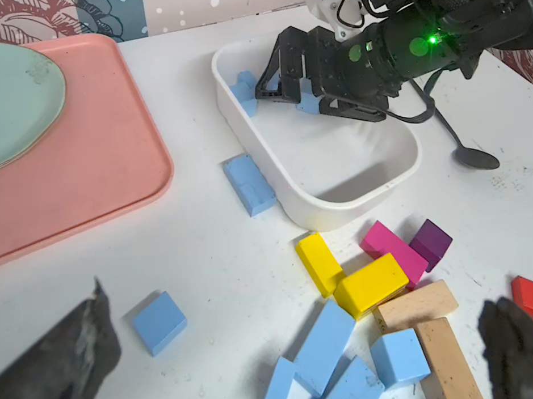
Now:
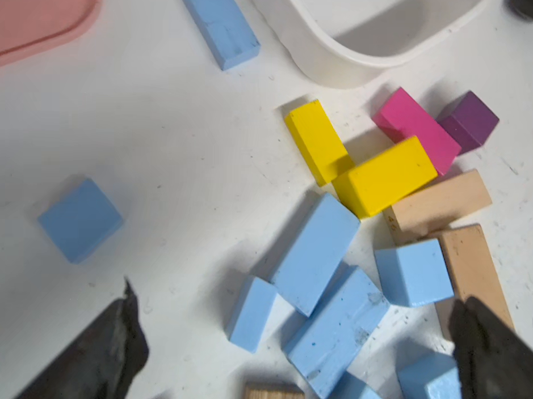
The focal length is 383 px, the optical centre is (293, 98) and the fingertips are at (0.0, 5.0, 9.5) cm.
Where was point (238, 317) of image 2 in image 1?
[266, 392]
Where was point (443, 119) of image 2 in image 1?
[412, 242]
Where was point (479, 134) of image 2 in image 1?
[439, 250]
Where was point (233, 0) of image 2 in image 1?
[257, 168]
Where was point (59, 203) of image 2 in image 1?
[144, 310]
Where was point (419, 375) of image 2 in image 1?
out of view
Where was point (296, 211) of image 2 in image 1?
[307, 317]
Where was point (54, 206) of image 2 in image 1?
[141, 313]
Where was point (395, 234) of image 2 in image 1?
[385, 332]
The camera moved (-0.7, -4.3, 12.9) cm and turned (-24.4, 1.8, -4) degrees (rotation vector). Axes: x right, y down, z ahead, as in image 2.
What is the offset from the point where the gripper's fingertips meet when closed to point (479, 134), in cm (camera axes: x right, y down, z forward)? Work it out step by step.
In image 1: (439, 250)
Lens distortion: small
Without the rotation = (439, 250) rotated by (24.4, -1.8, 4) degrees = (411, 87)
Parallax in x = 411 - 479 = -68 px
Pixels from centre = 411 - 293 = 118 px
Depth = (focal length * move right - pixels from centre * move ahead) / parallax = (383 * (-0.7) - 118 * 12.9) / (-68) = (-268.1 - 1522.2) / (-68) = -1790.3 / (-68) = 26.3 cm
Right of the camera ≈ 12.8 cm
Down from the camera ≈ 2.3 cm
Offset = (right, down, depth) - fingertips = (12.8, 2.3, 26.3) - (0.0, 5.0, 9.5) = (12.8, -2.7, 16.8) cm
Between the fingers? no
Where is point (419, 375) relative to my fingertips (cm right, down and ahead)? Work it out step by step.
In image 1: out of view, so can't triangulate
Depth by eye ≈ 21.1 cm
Right of the camera ≈ 7.0 cm
Down from the camera ≈ 14.4 cm
Offset = (right, down, depth) - fingertips = (7.0, 14.4, 21.1) - (0.0, 5.0, 9.5) = (7.0, 9.4, 11.6) cm
Between the fingers? no
